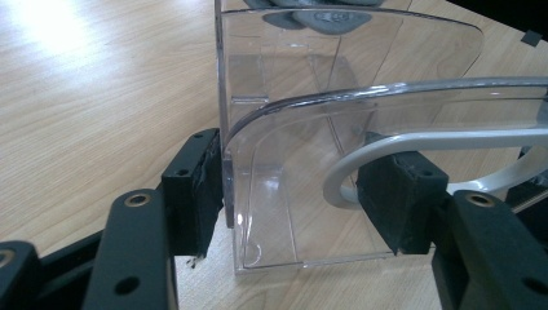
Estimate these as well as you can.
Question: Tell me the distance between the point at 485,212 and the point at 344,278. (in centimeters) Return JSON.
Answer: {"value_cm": 13.1}

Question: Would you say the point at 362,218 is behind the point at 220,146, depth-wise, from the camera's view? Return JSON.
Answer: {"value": true}

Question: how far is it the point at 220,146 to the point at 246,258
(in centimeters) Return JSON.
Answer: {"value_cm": 10.9}

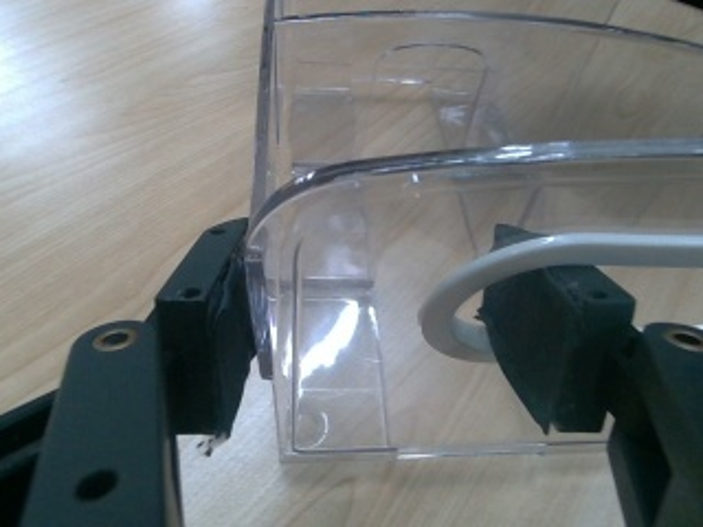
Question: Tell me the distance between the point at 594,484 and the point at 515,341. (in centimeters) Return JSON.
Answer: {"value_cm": 12.4}

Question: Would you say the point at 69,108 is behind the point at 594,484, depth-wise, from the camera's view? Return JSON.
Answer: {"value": true}

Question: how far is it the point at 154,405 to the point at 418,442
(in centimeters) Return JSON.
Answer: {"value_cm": 14.5}

